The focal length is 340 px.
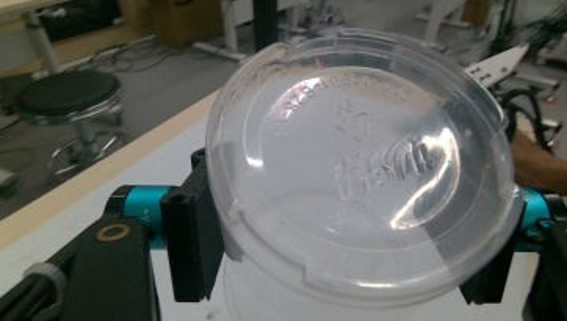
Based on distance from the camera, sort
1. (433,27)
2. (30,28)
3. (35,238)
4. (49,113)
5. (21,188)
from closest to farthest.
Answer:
(35,238)
(49,113)
(21,188)
(30,28)
(433,27)

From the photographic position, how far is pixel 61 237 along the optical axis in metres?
0.388

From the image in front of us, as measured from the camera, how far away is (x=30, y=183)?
1393mm

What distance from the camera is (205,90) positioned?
2.053 m

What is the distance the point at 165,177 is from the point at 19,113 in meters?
0.865

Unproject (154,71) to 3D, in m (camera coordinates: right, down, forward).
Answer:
(-0.850, -0.589, 2.262)

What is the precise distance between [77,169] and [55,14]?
1.411m

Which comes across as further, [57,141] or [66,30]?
[66,30]

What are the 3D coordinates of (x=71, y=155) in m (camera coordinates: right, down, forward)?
(-0.857, -0.019, 1.390)

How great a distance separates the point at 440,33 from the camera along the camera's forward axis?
301.7cm

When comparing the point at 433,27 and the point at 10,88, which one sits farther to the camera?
the point at 433,27

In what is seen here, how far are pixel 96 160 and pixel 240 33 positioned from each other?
163.1 cm

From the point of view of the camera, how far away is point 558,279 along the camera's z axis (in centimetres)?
6.1

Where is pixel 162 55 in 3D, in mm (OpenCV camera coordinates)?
(-877, -760, 2483)

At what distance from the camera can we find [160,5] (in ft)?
7.846

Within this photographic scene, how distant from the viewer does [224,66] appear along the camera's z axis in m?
2.361

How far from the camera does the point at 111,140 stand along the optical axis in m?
1.461

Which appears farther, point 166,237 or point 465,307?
point 465,307

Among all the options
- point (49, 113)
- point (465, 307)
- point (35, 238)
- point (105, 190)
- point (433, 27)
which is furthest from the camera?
point (433, 27)

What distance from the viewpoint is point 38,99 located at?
1.064 metres

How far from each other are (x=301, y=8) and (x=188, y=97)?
165.2cm

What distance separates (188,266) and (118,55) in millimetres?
2750

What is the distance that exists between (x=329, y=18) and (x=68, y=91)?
229.6cm
